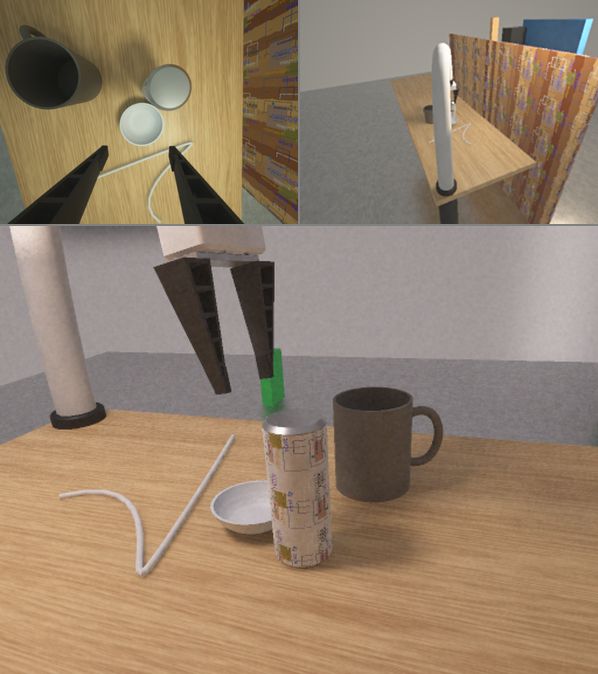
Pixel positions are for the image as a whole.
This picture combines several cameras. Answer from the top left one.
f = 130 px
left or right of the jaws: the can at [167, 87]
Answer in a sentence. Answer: Relative to my fingers, the can at [167, 87] is on my right.
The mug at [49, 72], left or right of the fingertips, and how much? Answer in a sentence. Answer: The off-center distance of the mug at [49, 72] from the gripper centerline is 16.1 cm left.
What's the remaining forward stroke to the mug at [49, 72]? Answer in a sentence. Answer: The mug at [49, 72] lies ahead of the gripper tips, along the gripper axis, by 12.0 cm.
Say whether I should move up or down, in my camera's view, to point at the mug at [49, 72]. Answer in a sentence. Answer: In my own camera frame, to point at the mug at [49, 72] I have to go up.
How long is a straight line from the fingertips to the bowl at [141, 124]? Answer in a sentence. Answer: Right now, the bowl at [141, 124] is 14.2 cm from the gripper tips.
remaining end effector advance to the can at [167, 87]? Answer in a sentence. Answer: Projected onto the approach axis, the distance from the fingertips to the can at [167, 87] comes to 2.7 cm.
